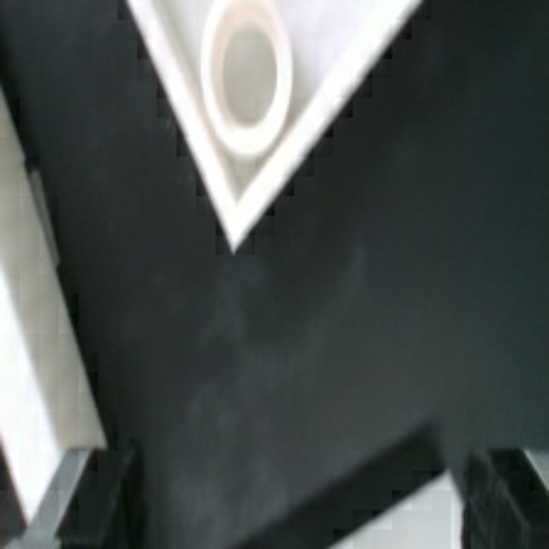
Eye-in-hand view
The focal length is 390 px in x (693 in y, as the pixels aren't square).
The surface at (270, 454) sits 18.6 cm from the camera.
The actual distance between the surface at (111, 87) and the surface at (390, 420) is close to 15.2 cm.
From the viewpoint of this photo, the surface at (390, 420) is 18.6 cm away.
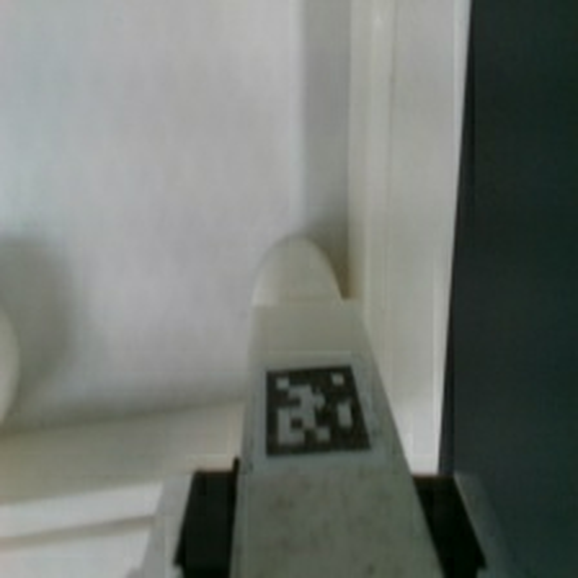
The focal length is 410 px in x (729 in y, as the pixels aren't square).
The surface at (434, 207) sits 11.8 cm from the camera.
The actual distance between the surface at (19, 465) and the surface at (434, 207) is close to 14.4 cm.
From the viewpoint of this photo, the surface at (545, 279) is 15.8 cm away.
